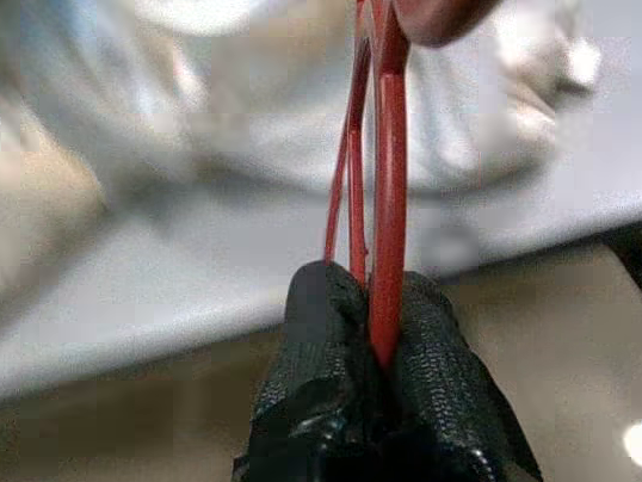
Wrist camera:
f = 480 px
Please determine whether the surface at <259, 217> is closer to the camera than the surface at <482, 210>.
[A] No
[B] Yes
A
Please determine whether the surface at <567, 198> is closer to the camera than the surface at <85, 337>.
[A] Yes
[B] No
A
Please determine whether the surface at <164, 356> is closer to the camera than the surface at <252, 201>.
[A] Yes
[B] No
A
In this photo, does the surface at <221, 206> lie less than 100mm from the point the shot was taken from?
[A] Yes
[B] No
B
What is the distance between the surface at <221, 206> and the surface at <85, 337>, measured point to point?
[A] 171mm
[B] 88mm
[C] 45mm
B
